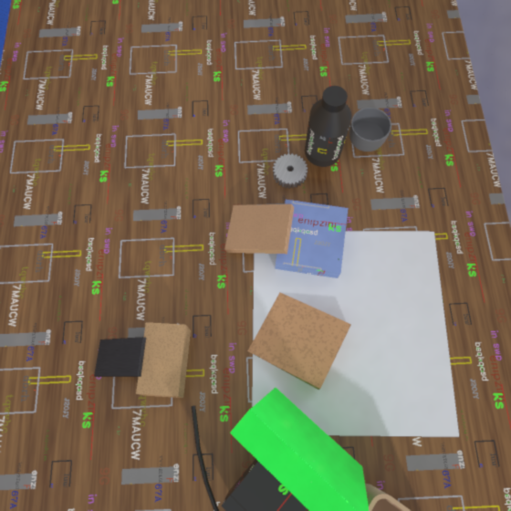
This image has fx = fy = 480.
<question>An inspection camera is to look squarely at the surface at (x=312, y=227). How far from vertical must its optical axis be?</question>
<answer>about 0°</answer>
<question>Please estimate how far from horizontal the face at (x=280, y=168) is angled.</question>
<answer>about 1°</answer>
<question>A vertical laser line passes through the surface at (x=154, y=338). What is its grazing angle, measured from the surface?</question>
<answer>about 90°</answer>
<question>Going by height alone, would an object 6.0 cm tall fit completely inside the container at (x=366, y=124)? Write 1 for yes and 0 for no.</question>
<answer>0</answer>
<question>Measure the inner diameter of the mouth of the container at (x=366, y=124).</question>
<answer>about 5.3 cm</answer>
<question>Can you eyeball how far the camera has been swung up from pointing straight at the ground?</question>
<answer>about 19°</answer>
